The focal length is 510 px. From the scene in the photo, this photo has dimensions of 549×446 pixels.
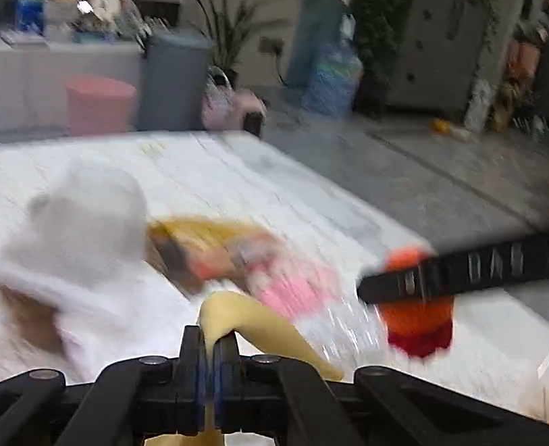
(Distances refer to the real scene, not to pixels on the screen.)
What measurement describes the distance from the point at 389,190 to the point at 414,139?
94.4cm

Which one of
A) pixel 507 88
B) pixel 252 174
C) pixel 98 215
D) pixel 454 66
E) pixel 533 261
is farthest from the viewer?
pixel 507 88

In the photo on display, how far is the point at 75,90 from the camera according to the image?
4.481 ft

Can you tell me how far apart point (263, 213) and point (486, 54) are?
3927 millimetres

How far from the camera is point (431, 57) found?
2.961 metres

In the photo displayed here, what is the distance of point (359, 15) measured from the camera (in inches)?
104.26

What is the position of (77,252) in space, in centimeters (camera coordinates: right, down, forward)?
(-11.9, 1.8, 28.8)

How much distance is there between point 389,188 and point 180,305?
1690mm

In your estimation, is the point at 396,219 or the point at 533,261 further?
the point at 396,219

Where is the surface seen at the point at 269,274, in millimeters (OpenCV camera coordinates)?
(-3, 38, 375)

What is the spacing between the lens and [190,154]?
632 millimetres

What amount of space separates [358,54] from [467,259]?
2.784 meters

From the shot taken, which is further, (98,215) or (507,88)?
(507,88)

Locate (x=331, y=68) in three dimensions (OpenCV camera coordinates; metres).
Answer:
(0.316, -0.814, 2.589)

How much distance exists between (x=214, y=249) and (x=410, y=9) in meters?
2.684

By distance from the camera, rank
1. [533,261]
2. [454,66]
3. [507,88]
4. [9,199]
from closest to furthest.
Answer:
[533,261], [9,199], [454,66], [507,88]

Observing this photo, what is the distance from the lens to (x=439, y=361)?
0.373 m

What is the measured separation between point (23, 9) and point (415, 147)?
1.968 m

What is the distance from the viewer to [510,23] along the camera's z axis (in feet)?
13.651

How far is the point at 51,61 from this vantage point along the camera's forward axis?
5.022 feet

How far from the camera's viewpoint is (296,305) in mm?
358

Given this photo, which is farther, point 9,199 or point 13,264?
point 9,199

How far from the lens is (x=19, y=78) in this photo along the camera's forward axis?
1481 mm
